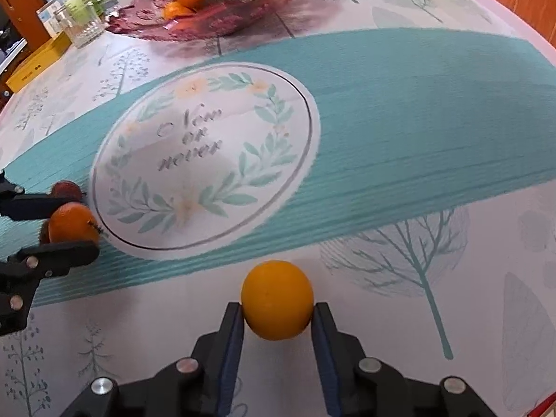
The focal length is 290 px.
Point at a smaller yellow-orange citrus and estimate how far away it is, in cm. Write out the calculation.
Pixel: (277, 293)
Edge pixels: (269, 260), (285, 338)
Span in the image = sqrt((285 - 269)^2 + (338 - 260)^2) = 80 px
Actual span: about 3.4 cm
Depth = focal length * actual span / span in the image = 290 * 3.4 / 80 = 12.3 cm
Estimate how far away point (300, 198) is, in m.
0.176
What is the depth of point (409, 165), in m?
0.174
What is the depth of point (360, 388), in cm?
7.3
